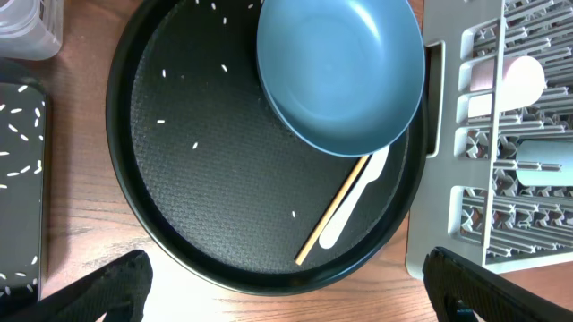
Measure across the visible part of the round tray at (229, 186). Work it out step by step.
Actual size ≈ 33.9 cm
Edge pixels: (112, 65), (387, 240)
Apparent size = sqrt((387 - 112)^2 + (240 - 65)^2) = 326 px
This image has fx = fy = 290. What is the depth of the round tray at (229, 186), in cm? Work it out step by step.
Distance from the camera = focal length * actual size / apparent size = 290 * 33.9 / 326 = 30.2 cm
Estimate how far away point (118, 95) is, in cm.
23.9
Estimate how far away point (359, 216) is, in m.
0.357
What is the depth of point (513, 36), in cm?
34.8
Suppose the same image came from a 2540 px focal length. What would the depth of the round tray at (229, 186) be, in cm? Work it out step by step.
Distance from the camera = focal length * actual size / apparent size = 2540 * 33.9 / 326 = 264.1 cm
